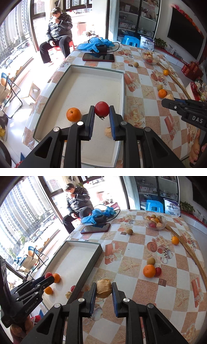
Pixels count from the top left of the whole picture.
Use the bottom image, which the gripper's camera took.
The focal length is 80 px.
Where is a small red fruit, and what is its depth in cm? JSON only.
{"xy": [158, 270], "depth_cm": 17.9}
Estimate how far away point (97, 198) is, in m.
1.229
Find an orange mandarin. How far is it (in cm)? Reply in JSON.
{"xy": [149, 271], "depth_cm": 17.8}
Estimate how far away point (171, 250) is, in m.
0.212
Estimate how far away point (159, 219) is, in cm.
27.7
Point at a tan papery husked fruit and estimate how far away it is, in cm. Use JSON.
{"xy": [104, 288], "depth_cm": 9.9}
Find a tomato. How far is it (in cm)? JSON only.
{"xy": [48, 274], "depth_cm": 16.0}
